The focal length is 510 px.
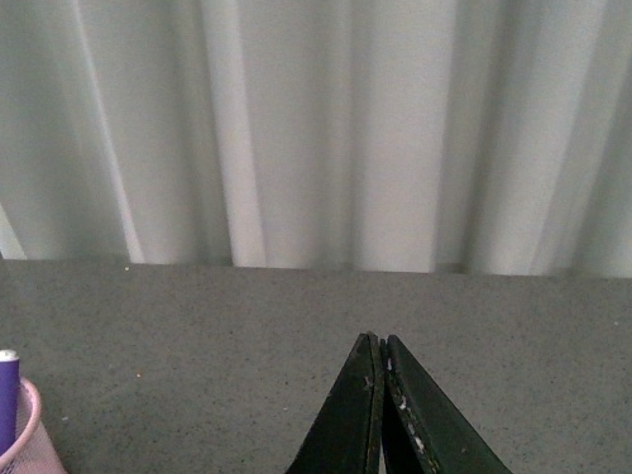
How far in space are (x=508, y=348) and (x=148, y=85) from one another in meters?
0.458

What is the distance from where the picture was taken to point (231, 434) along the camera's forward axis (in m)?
0.414

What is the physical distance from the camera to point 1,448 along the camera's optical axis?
318mm

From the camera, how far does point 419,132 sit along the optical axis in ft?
1.741

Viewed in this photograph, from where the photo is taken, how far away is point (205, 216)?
0.640 m

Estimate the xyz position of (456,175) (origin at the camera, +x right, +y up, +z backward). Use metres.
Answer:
(0.165, 0.072, -0.585)

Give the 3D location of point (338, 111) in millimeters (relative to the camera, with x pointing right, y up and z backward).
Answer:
(24, 136, -545)

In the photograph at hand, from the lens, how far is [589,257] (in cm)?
63.3

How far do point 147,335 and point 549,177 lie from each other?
460 millimetres

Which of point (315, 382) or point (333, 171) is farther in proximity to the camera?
point (333, 171)

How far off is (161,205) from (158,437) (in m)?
0.285

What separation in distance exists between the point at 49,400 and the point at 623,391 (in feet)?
1.691

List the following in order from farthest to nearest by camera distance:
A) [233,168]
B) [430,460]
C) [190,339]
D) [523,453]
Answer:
[233,168] → [190,339] → [523,453] → [430,460]

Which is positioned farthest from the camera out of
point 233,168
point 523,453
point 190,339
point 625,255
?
point 625,255

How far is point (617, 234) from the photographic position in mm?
598

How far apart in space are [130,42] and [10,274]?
1.079 feet

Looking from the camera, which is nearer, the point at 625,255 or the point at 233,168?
the point at 233,168

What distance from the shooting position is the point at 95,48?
1.591 ft

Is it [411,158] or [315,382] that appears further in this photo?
[411,158]

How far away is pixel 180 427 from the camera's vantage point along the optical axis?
16.53 inches

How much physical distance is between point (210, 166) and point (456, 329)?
1.100 ft

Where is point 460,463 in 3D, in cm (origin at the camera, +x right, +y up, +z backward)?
(1.9, -3.0, -6.5)

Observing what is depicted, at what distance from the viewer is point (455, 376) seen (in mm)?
468
